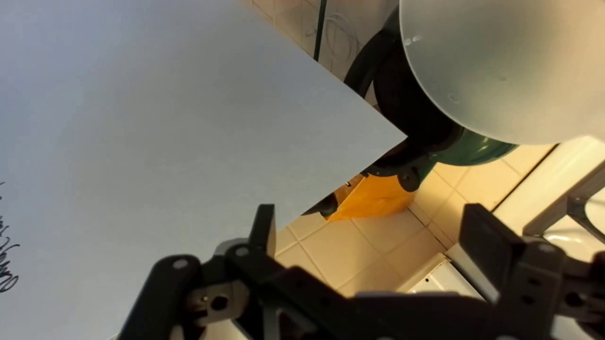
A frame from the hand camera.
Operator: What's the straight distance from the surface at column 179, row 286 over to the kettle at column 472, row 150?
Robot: Around 14.3 inches, point to point.
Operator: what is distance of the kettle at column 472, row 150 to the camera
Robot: 15.0 inches from the camera.
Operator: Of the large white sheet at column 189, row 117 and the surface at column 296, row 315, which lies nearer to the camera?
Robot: That's the surface at column 296, row 315.
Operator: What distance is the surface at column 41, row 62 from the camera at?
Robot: The surface at column 41, row 62 sits about 16.3 inches away.
